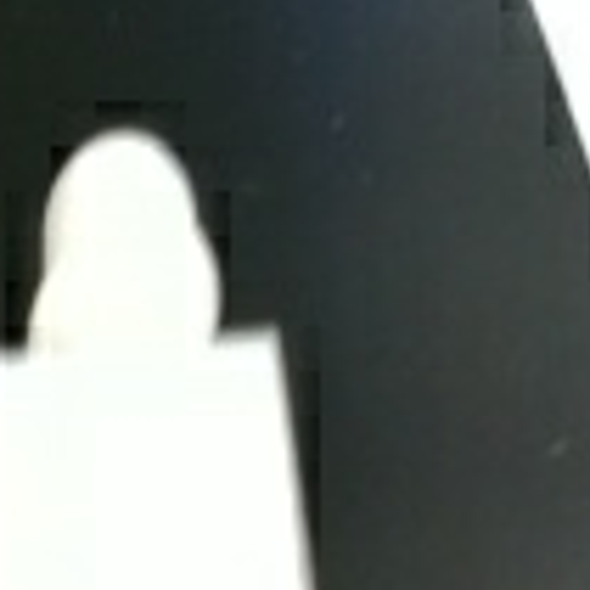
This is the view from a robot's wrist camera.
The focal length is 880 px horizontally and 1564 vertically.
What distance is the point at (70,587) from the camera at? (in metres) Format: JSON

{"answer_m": 0.080}

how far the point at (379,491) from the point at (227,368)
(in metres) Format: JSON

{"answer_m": 0.040}

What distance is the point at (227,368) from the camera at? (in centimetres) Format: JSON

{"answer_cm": 9.3}

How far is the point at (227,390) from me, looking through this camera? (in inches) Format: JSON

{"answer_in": 3.6}

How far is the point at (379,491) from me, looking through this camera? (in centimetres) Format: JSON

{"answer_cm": 12.7}

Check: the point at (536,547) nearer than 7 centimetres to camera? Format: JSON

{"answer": false}

